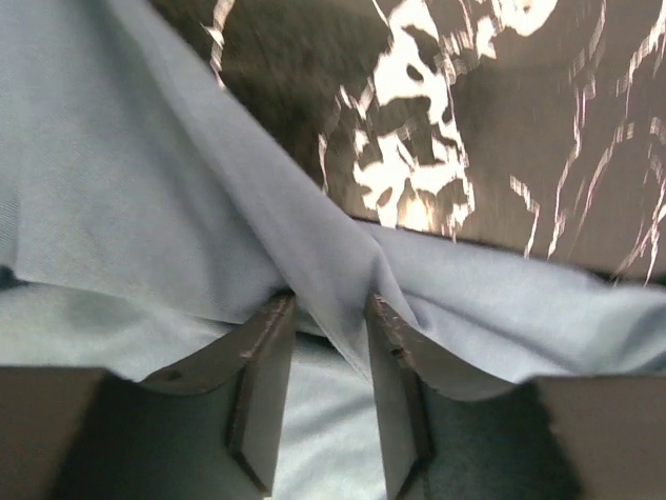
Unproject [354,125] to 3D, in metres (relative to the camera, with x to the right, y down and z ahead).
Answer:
(0.007, -0.042, 0.139)

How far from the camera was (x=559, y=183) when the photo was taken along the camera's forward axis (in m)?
0.169

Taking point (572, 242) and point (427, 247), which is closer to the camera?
point (427, 247)

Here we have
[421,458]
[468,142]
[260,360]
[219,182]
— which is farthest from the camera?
[468,142]

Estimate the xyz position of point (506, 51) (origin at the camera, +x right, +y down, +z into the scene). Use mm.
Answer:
(62, -71, 145)

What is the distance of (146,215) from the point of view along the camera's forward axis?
0.126 meters

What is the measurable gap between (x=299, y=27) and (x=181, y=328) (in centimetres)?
10.6

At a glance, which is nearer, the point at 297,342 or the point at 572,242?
the point at 297,342

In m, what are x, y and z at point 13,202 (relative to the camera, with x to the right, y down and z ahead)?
(-0.090, -0.013, 0.114)

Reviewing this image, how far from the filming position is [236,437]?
0.244 feet

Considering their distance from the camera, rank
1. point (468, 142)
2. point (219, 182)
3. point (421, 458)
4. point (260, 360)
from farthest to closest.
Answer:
point (468, 142), point (219, 182), point (260, 360), point (421, 458)

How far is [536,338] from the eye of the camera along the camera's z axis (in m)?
0.196

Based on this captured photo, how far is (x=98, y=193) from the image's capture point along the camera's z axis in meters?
0.120

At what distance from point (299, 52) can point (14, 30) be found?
74mm

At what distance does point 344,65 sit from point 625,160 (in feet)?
0.429

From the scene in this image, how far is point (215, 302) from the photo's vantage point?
14.1cm

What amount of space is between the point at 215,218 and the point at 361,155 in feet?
0.178

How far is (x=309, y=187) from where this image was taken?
0.450ft

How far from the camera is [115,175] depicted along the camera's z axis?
11.9cm

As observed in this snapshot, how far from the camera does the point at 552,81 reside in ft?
0.504

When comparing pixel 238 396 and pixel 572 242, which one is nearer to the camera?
pixel 238 396

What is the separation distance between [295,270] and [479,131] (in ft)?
0.279

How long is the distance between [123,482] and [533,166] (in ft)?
0.553
